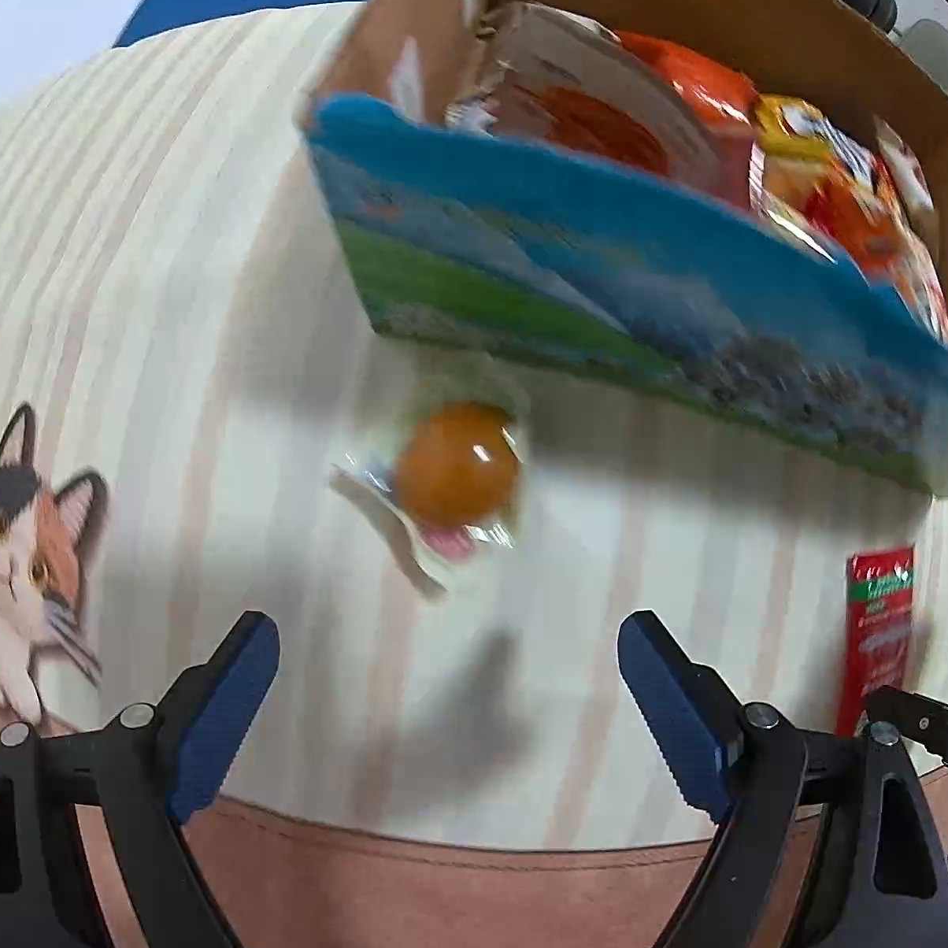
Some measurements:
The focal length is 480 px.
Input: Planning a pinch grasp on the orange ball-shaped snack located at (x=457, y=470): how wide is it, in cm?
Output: 4.0cm
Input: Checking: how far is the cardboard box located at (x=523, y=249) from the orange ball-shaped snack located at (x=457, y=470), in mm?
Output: 72mm
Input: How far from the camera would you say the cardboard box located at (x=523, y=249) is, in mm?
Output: 105mm
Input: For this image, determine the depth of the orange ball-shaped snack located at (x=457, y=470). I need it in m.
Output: 0.152m
